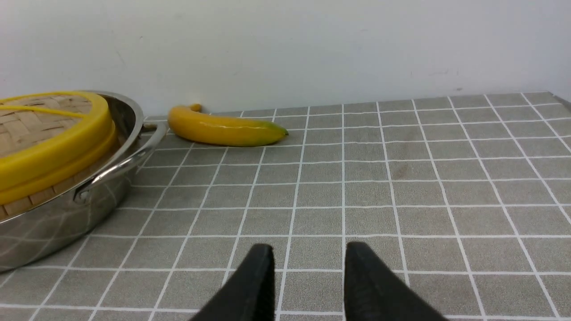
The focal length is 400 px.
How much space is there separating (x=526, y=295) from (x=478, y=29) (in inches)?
12.55

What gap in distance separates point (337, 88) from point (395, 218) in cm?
23.4

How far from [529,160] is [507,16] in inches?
7.01

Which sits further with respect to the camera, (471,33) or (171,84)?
(171,84)

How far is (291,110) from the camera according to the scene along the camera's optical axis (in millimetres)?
531

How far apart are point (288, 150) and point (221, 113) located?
0.15m

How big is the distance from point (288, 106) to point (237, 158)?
0.435 ft

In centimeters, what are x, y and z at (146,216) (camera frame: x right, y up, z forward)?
(-13.1, -5.0, 38.0)

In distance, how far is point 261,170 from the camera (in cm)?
42.4

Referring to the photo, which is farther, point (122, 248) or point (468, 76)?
point (468, 76)

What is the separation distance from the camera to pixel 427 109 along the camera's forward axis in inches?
19.29

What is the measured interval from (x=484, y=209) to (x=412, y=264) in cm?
8.9

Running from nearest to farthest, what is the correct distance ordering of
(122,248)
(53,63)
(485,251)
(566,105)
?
(485,251), (122,248), (566,105), (53,63)

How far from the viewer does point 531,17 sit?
1.487 ft

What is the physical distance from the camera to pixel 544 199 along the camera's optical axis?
339 millimetres

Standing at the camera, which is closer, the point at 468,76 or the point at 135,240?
the point at 135,240

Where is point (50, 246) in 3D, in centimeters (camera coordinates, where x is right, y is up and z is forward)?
(-19.2, -6.8, 33.2)

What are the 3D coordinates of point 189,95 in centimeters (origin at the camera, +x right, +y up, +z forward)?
(-12.9, 9.2, 54.5)

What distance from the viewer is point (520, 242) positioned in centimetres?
30.5

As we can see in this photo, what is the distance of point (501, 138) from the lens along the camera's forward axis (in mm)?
419

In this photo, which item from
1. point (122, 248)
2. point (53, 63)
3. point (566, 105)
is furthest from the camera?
point (53, 63)

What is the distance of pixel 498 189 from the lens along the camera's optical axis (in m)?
0.36

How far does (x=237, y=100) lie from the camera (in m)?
0.54
